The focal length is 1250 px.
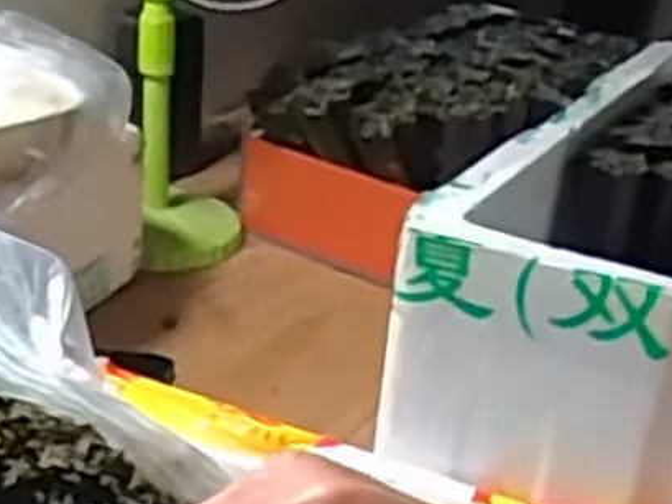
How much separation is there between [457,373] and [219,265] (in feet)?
1.218

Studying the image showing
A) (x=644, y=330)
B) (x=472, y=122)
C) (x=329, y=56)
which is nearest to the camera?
(x=644, y=330)

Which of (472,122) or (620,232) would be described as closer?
(620,232)

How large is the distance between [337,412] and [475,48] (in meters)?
0.384

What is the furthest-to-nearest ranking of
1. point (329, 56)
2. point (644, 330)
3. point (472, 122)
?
point (329, 56), point (472, 122), point (644, 330)

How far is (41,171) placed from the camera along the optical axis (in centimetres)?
67.9

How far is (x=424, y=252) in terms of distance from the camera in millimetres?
548

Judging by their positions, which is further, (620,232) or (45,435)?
(620,232)

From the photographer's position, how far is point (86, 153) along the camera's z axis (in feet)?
2.371

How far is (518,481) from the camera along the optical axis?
0.559 meters

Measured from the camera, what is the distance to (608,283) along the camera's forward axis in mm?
516

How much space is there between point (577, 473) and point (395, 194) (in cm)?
34.8

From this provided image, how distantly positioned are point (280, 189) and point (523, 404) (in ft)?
1.352

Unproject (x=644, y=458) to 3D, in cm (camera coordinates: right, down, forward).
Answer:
(13.3, 8.9, 53.5)

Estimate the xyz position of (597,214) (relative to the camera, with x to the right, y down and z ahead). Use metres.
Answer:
(0.150, -0.021, 0.726)

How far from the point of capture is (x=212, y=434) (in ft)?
1.987

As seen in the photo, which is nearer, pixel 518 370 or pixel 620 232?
pixel 518 370

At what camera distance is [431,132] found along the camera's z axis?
0.851 m

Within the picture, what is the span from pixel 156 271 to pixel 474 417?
37.0cm

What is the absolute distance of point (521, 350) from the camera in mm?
542

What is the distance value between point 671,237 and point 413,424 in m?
0.239

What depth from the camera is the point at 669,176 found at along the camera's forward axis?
2.350 feet

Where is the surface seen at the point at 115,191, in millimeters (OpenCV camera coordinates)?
(-138, -37, 789)
